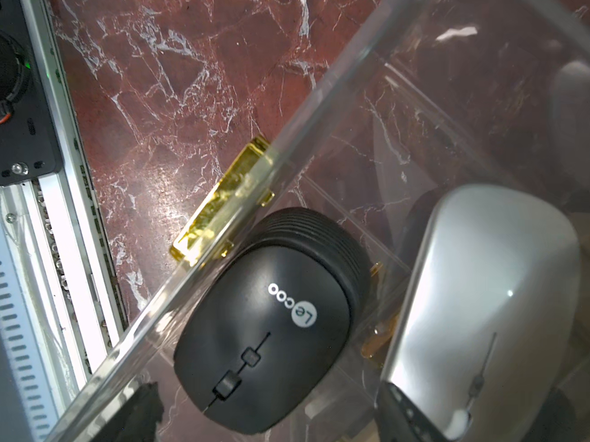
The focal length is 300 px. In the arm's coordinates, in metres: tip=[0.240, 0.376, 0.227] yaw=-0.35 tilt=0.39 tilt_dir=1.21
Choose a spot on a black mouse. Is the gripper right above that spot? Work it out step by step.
Black mouse: at (262, 341)
Going straight down, the gripper lands at: (267, 360)
Error right in the image: about -0.002 m
Error up in the image: about 0.008 m
Image right, in the arm's axes = (cos(yaw), sin(yaw)) = (cos(-0.35), sin(-0.35)) = (0.939, -0.343)
Image up, in the arm's axes = (-sin(yaw), cos(yaw)) = (0.343, 0.939)
Move = error right * image right + error up * image up = -0.002 * (0.939, -0.343) + 0.008 * (0.343, 0.939) = (0.001, 0.008) m
New position = tip + move = (0.240, 0.376) + (0.001, 0.008) = (0.241, 0.384) m
Length of the move = sqrt(0.001^2 + 0.008^2) = 0.008 m
Lined up (within 0.02 m)? 0.008 < 0.02, so yes
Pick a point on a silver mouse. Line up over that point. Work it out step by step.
Silver mouse: at (478, 345)
Going straight down, the gripper lands at: (267, 360)
Error right in the image: about 0.078 m
Error up in the image: about 0.008 m
Image right, in the arm's axes = (cos(yaw), sin(yaw)) = (cos(-0.35), sin(-0.35)) = (0.939, -0.343)
Image up, in the arm's axes = (-sin(yaw), cos(yaw)) = (0.343, 0.939)
Move = error right * image right + error up * image up = 0.078 * (0.939, -0.343) + 0.008 * (0.343, 0.939) = (0.076, -0.019) m
New position = tip + move = (0.240, 0.376) + (0.076, -0.019) = (0.316, 0.357) m
Length of the move = sqrt(0.076^2 + (-0.019)^2) = 0.078 m
Lined up already (within 0.02 m)? 0.078 >= 0.02, so no
